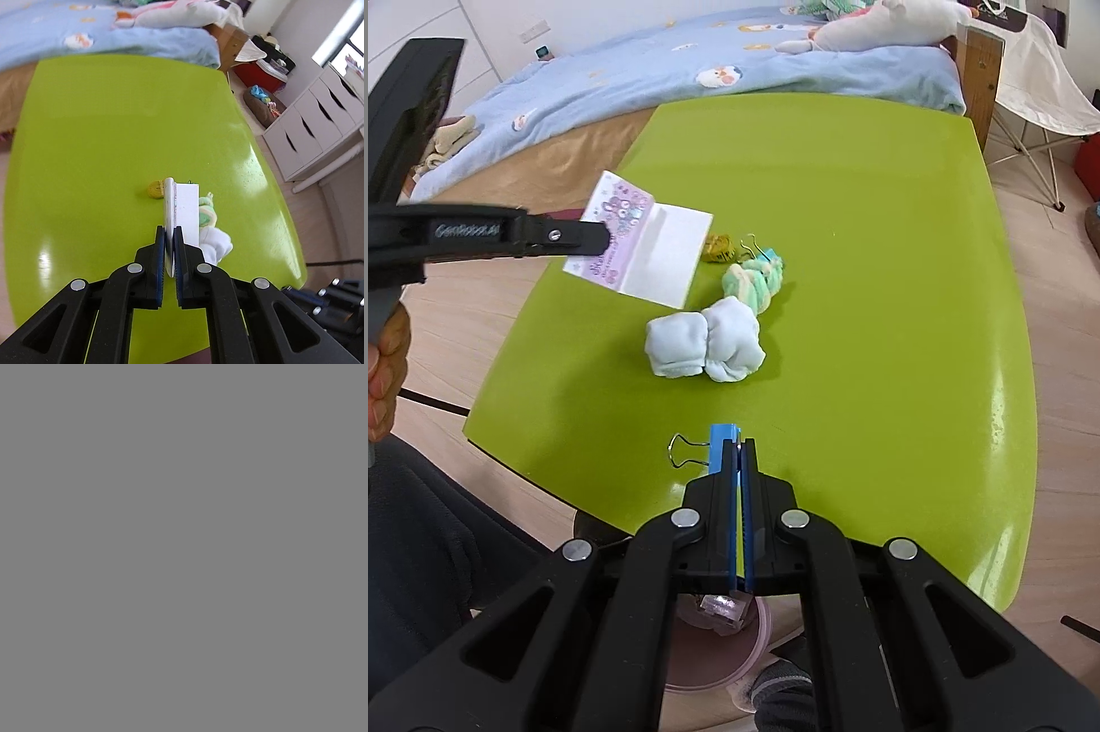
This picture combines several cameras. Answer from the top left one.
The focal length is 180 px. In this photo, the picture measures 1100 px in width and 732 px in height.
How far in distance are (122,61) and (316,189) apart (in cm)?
147.8

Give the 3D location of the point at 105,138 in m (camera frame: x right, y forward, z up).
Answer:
(-0.106, 0.235, 0.062)

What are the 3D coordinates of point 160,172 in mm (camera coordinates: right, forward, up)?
(-29, 242, 13)

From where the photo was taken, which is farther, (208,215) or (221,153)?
(221,153)

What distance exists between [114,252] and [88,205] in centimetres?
6.2

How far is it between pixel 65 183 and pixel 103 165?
5.5 cm

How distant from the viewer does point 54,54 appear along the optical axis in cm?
27.5

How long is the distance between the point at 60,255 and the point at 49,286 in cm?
3.8

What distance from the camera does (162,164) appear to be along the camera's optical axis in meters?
0.25

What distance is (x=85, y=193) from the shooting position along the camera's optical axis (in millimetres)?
192

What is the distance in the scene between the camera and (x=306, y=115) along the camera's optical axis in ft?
2.55

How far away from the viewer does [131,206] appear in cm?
20.7

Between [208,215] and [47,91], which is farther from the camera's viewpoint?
[47,91]

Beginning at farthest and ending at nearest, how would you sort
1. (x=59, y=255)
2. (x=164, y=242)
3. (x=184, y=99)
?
(x=184, y=99) → (x=59, y=255) → (x=164, y=242)

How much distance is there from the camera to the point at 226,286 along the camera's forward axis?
0.06 metres

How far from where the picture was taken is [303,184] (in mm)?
910

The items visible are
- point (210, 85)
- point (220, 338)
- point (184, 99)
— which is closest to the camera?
point (220, 338)

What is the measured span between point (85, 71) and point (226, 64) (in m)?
0.41

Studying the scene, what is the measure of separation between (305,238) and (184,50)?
109.2cm

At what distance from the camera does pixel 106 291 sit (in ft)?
0.20

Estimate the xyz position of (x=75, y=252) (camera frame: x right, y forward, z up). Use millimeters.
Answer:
(-111, 159, -74)

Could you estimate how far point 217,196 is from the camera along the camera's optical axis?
0.26 meters

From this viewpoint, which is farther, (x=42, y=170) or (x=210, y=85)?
(x=210, y=85)
